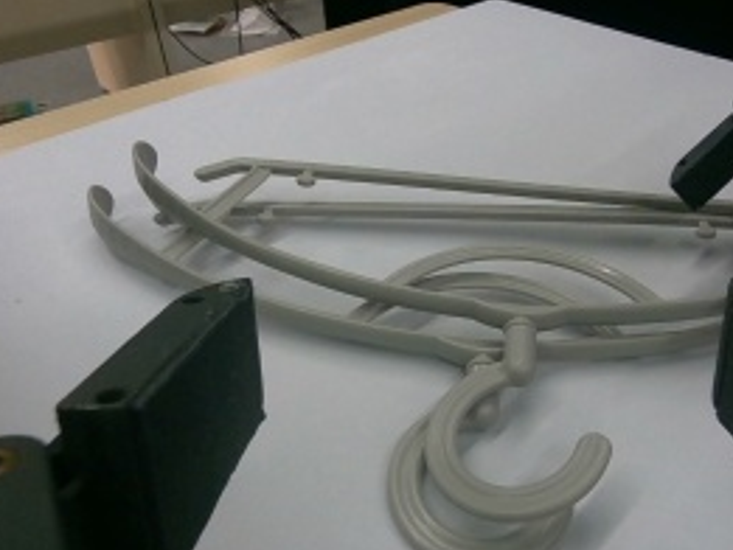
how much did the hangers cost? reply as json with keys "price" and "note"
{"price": null, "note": "can't tell the price from a photo"}

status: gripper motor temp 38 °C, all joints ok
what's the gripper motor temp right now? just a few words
it's at 38 °c

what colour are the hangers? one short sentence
the hangers are grey.

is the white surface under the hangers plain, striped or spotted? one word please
plain

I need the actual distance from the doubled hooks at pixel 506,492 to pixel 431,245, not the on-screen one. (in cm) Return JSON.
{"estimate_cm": 16}

